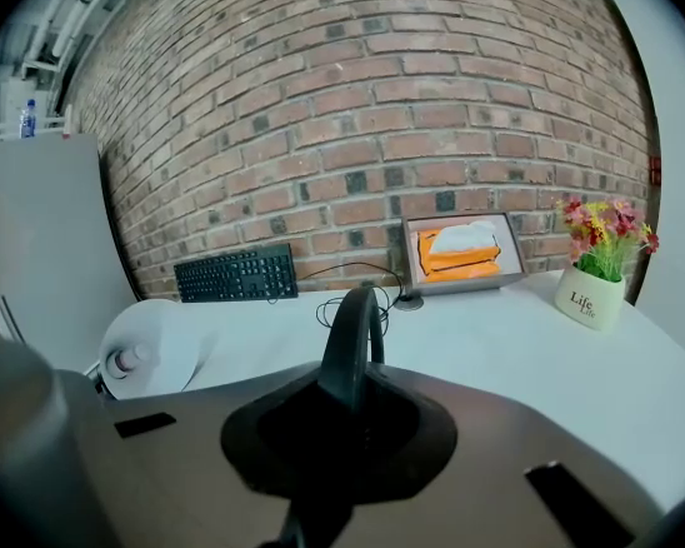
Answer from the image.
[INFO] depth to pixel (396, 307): 32.5 centimeters.
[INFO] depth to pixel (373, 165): 32.8 centimeters.
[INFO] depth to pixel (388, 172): 32.9 centimeters.
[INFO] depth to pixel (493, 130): 25.5 centimeters.
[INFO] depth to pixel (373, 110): 28.5 centimeters.
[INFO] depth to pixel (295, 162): 34.5 centimeters.
